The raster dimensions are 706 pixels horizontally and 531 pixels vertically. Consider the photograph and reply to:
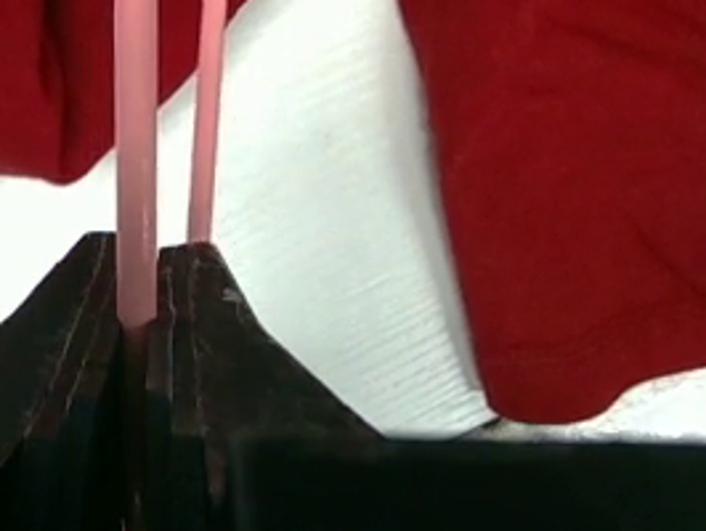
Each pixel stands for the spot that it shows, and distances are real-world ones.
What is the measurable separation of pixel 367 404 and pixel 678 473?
29.0cm

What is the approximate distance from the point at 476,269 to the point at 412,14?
0.077 m

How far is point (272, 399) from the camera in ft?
0.289

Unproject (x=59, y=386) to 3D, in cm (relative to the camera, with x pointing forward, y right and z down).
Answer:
(9.1, -2.6, 1.1)

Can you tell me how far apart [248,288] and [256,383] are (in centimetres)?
20.8

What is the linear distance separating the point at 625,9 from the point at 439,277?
0.093 meters

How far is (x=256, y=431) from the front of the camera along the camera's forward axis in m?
0.081

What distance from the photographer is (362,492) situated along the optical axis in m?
0.035

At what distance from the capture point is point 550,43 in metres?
0.295

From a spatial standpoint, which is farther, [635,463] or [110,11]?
[110,11]

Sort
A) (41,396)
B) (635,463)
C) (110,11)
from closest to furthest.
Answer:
(635,463) < (41,396) < (110,11)

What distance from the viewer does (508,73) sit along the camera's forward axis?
0.278m

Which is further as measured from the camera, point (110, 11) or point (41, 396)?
point (110, 11)

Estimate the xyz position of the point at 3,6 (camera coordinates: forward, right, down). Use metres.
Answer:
(0.204, -0.072, -0.053)

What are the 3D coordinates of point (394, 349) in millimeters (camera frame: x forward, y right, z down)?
(320, 11, 24)

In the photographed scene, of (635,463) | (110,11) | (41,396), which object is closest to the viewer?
(635,463)

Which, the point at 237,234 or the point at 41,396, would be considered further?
the point at 237,234

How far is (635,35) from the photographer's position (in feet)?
1.003

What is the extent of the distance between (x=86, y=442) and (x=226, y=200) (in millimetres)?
201

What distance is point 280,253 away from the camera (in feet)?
0.978

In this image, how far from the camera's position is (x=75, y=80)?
224 millimetres

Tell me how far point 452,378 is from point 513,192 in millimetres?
62

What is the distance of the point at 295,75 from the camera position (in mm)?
282
